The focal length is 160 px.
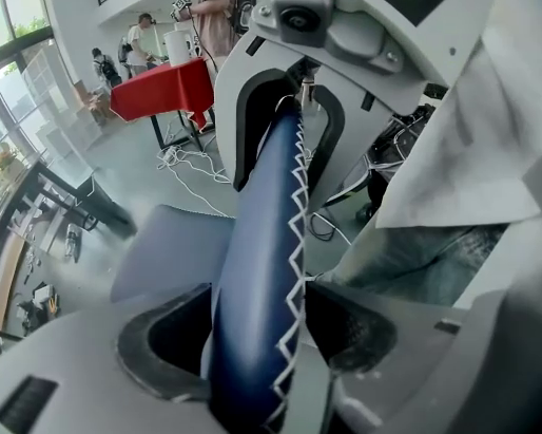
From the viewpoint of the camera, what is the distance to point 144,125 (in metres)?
1.729

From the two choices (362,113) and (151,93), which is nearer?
(362,113)

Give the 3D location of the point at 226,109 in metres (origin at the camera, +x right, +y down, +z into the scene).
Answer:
(-0.031, -0.076, 0.095)

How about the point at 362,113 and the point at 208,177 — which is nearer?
the point at 362,113

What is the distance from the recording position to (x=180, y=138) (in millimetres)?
1375

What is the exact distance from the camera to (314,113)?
1.751 metres

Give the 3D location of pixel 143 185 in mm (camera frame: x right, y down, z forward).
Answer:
(-1128, -265, 1154)

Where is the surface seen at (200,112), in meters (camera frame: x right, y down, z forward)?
(-0.474, -0.710, 0.891)

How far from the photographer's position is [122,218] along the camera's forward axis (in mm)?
919

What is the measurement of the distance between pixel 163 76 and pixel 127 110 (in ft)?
1.628

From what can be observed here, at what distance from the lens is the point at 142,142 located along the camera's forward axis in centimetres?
149.6

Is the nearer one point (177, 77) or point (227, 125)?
point (227, 125)

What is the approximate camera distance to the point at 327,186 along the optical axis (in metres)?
0.112

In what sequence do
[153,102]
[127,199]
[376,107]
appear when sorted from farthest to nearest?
[127,199] → [153,102] → [376,107]

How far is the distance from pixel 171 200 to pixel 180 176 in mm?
239

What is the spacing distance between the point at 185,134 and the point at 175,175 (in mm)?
660

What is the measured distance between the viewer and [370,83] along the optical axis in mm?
70

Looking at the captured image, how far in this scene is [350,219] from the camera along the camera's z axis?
1.073 meters

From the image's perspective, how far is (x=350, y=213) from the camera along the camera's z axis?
1091 mm

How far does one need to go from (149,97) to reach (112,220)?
102.2cm

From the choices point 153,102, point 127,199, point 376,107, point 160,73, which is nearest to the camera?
point 376,107

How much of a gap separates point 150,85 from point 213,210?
1014 mm

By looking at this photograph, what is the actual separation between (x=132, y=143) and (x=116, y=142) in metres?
0.455
